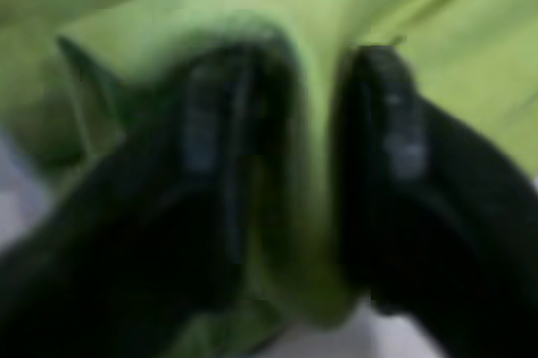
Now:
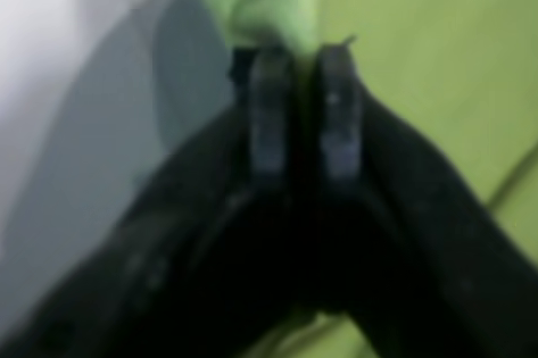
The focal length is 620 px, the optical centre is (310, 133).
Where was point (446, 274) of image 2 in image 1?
on the gripper
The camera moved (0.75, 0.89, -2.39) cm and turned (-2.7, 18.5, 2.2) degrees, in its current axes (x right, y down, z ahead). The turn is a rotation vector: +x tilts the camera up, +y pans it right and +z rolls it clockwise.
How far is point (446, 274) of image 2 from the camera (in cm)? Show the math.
Same point in image 1: it moves with the camera, so can't triangulate
Estimated depth ≈ 6.8 cm
